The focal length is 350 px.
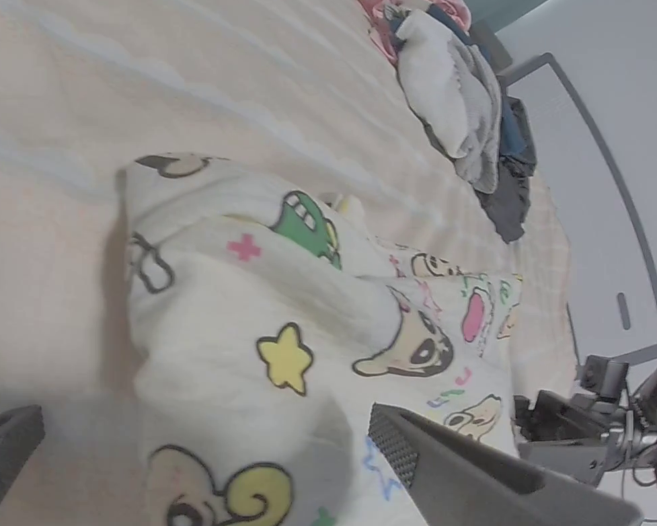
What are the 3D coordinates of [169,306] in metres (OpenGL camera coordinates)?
(-0.038, -0.011, -0.078)

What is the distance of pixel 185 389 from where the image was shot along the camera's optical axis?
0.235ft

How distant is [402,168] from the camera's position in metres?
0.325

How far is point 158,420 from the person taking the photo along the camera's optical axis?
6.8cm

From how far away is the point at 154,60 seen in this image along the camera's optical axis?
137 mm

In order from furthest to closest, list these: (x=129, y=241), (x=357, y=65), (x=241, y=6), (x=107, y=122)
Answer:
1. (x=357, y=65)
2. (x=241, y=6)
3. (x=107, y=122)
4. (x=129, y=241)

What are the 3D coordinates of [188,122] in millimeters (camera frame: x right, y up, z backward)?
(-61, 64, -142)

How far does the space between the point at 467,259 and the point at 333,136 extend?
0.229 m

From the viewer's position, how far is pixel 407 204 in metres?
0.302

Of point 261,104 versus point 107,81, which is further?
point 261,104

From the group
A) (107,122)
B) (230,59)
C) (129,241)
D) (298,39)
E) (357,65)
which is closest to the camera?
(129,241)

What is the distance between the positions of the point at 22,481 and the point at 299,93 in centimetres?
25.1

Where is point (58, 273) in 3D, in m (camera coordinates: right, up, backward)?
(-0.075, -0.004, -0.078)

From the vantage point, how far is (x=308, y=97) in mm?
236

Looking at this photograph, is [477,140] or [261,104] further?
[477,140]

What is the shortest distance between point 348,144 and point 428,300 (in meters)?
0.139

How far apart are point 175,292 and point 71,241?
0.132 feet

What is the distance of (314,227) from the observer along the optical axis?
0.385ft

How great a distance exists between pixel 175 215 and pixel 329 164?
0.151 metres

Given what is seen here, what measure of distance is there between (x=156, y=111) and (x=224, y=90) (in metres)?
0.053

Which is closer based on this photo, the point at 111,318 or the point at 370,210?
the point at 111,318

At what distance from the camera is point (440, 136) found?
1.519ft

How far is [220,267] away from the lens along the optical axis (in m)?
0.088
